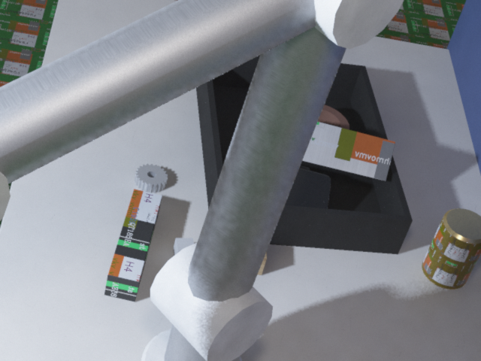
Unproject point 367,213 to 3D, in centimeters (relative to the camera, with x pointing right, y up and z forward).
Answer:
(19.3, -5.0, 159.3)

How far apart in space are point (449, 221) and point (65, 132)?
2.654 feet

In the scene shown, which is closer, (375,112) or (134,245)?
(134,245)

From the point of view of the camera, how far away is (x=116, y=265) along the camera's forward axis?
145.3cm

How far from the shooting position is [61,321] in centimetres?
141.4

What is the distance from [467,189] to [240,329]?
706 mm

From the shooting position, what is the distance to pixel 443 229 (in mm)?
1565

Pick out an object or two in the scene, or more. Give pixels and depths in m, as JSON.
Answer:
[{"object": "box", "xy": [349, 151], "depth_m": 1.640}, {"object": "gear", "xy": [150, 178], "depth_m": 1.639}]

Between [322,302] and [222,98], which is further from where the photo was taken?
[222,98]

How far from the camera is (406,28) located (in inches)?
154.02

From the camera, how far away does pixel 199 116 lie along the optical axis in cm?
180.2

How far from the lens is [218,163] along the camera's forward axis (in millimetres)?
1609

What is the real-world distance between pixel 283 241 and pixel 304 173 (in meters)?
0.12

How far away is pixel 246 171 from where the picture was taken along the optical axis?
111.6 centimetres

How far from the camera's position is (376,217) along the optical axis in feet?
5.22

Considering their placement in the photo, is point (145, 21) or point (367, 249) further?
point (367, 249)

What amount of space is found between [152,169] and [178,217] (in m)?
0.10

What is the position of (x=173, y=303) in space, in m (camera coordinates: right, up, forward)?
(-0.081, -0.147, 1.252)
